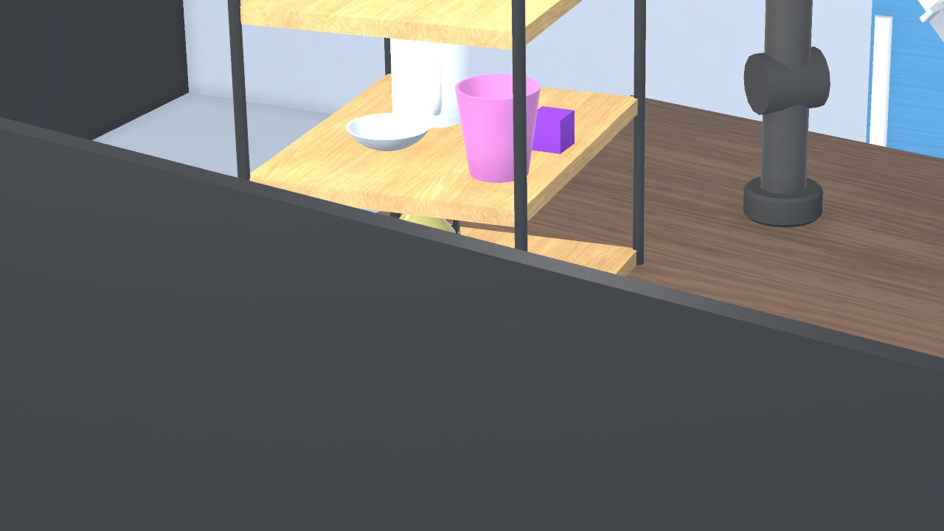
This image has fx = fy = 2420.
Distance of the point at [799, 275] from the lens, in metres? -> It's roughly 2.65 m from the lens.
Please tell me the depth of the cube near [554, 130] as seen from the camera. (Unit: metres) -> Looks like 2.44 m.
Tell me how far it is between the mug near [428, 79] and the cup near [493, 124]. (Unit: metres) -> Straight line: 0.19 m.
